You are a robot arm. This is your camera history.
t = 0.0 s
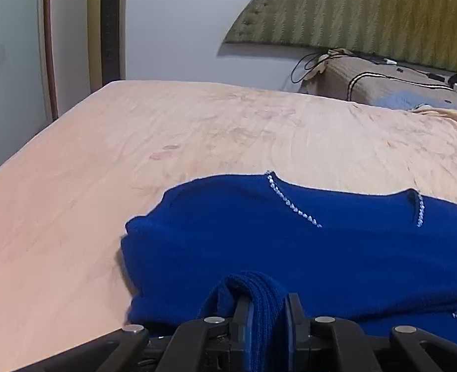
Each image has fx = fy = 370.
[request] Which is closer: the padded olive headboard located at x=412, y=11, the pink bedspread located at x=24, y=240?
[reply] pink bedspread
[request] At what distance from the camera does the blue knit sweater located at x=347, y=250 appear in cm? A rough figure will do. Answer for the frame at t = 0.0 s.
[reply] 34
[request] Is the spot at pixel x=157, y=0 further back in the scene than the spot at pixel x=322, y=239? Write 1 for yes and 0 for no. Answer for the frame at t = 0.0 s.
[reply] 1
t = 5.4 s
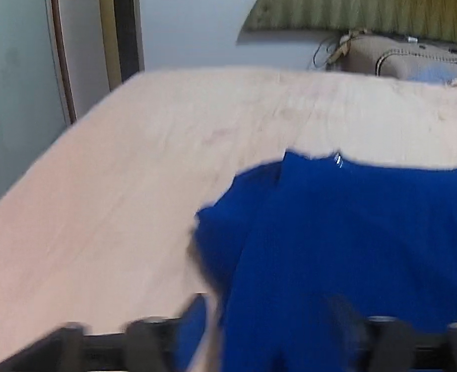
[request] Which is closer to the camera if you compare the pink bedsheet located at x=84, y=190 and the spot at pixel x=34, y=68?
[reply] pink bedsheet located at x=84, y=190
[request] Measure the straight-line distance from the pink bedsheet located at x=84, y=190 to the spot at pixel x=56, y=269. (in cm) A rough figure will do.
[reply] 11
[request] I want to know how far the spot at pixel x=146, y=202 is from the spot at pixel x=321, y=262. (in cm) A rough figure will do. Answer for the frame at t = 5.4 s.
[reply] 18
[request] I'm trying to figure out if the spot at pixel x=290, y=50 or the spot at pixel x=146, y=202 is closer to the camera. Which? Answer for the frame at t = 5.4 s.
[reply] spot at pixel x=146, y=202
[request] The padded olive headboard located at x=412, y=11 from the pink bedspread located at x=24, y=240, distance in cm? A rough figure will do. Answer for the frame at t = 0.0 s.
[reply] 163
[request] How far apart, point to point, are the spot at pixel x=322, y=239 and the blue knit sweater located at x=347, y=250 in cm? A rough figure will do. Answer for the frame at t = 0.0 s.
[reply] 3
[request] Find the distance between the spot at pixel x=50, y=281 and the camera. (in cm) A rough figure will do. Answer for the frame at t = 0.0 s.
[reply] 29
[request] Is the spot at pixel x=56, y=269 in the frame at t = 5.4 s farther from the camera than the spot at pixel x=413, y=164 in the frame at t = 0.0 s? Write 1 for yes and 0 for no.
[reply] 0
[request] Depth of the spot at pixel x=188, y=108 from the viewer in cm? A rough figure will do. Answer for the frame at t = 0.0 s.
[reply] 65
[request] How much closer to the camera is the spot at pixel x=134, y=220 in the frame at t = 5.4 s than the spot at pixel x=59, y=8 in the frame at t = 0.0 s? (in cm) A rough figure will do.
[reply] 96
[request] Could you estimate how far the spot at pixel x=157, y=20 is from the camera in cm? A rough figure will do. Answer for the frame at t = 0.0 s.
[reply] 137
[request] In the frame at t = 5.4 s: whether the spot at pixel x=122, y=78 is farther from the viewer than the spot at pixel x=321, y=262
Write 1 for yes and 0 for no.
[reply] 1
